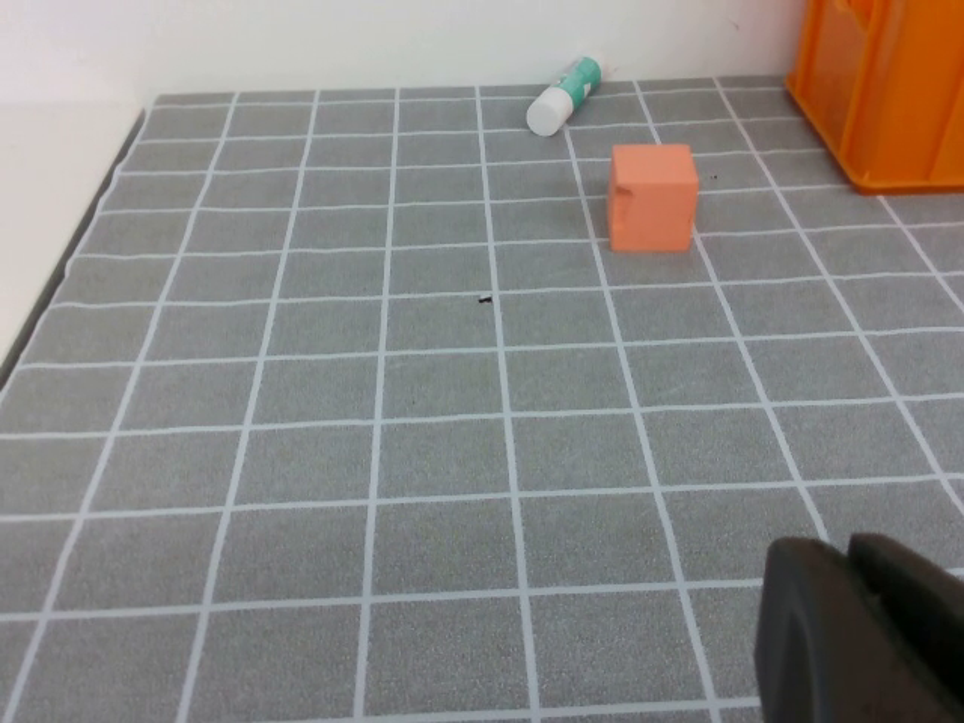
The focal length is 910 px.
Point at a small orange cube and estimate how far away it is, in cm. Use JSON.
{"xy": [654, 181], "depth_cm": 41.3}
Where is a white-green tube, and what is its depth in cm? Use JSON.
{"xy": [561, 98], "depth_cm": 53.2}
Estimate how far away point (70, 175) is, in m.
0.521
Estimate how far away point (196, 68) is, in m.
0.588
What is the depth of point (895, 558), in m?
0.103
